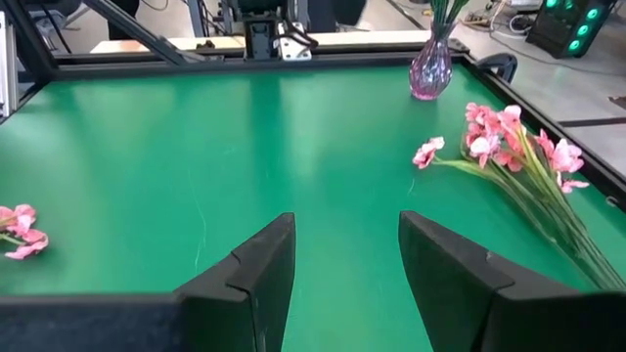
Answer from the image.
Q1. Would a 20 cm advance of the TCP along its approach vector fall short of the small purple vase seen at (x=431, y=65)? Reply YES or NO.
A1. YES.

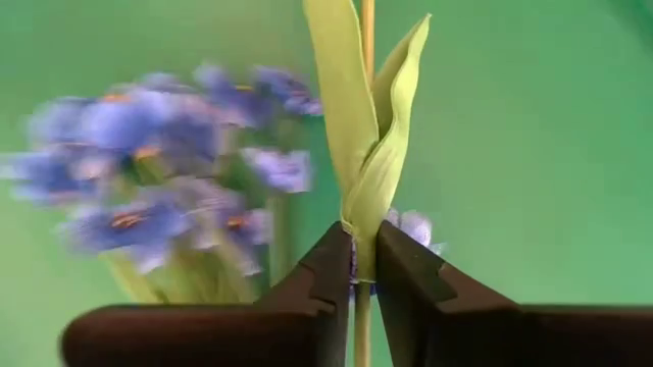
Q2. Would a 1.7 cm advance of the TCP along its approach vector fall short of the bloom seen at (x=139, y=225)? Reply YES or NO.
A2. YES.

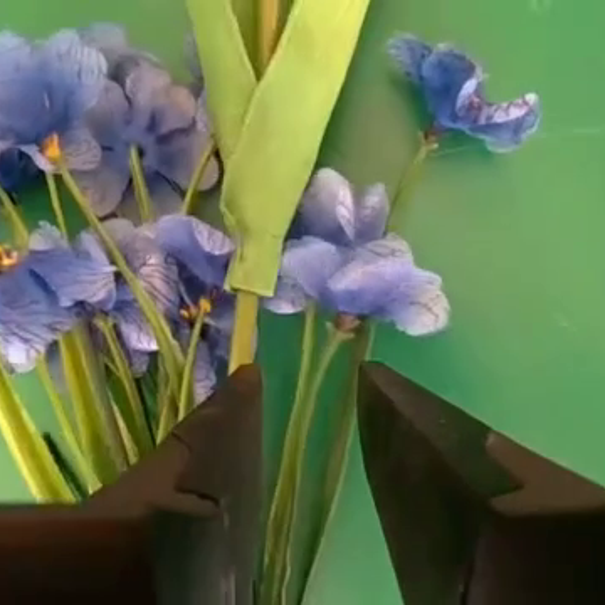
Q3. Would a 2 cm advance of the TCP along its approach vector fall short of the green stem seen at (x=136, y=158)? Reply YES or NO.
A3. YES.

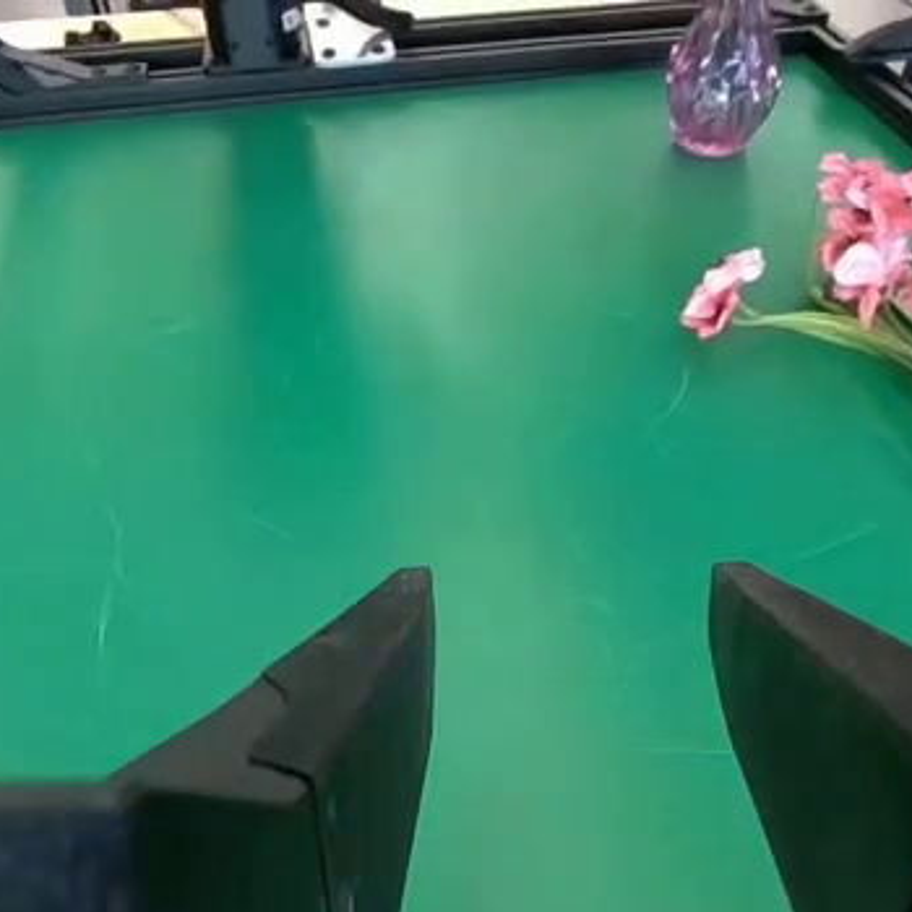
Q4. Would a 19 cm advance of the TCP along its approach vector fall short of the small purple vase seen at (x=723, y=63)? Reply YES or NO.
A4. YES.

